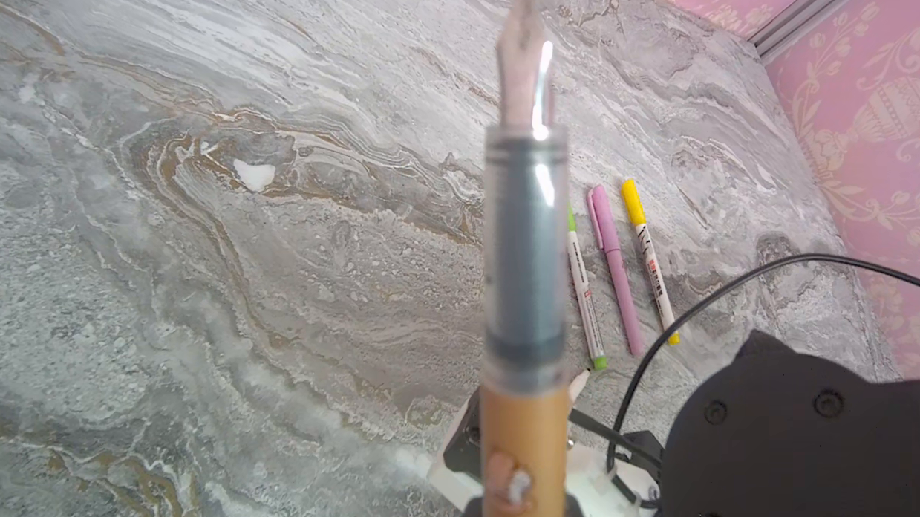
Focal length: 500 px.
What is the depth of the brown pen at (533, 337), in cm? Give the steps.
Real size ≈ 1.0 cm
Edge pixels: (485, 337), (564, 337)
Apparent size = 564 - 485 = 79 px
Depth = focal length * real size / apparent size = 500 * 1.0 / 79 = 6.3 cm
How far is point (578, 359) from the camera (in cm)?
35.9
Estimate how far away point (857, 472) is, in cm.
10.9
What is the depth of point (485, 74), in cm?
42.8
